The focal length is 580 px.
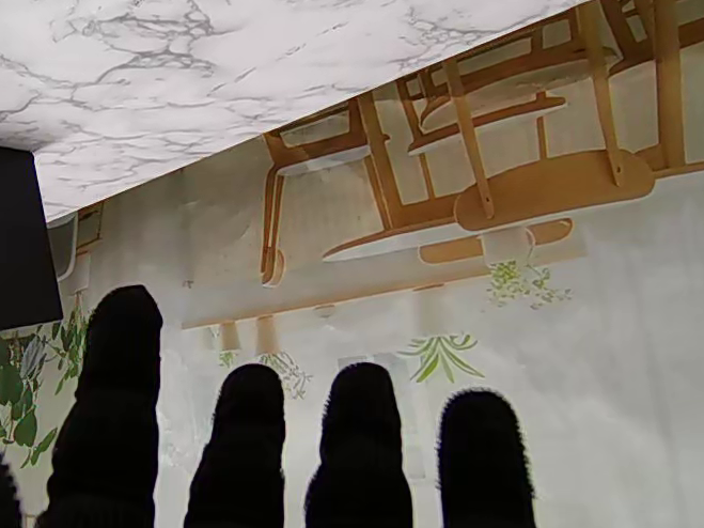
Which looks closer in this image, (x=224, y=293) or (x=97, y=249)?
(x=224, y=293)

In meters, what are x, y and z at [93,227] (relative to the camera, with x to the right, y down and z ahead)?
(-0.415, -0.061, 0.883)

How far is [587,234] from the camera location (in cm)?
64.8

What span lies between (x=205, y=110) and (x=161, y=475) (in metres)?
0.546

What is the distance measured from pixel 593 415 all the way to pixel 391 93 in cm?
40.2

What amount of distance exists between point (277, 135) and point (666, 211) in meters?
0.426

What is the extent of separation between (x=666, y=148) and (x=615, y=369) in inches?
8.47

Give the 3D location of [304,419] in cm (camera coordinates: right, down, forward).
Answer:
(-5.9, 19.1, 71.6)

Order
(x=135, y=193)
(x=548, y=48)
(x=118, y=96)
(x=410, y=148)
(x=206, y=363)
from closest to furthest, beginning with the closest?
(x=118, y=96)
(x=548, y=48)
(x=410, y=148)
(x=206, y=363)
(x=135, y=193)

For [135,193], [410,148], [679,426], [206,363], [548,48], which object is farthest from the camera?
[135,193]

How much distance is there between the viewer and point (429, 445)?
0.670 metres

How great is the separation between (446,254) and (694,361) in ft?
0.791

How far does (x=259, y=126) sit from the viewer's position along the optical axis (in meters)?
0.554

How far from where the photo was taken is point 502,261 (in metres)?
0.667

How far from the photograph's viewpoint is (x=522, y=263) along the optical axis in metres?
0.662

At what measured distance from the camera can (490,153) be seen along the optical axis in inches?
26.85

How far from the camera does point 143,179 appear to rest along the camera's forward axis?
64.6 cm

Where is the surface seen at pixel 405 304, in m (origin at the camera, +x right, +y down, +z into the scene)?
(0.056, 0.046, 0.690)

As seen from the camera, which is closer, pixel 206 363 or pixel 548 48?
pixel 548 48

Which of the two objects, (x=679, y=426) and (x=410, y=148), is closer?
(x=679, y=426)

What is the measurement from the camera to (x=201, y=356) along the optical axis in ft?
2.541

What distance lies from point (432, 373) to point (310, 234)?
21.9cm

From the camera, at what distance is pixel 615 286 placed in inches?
25.09
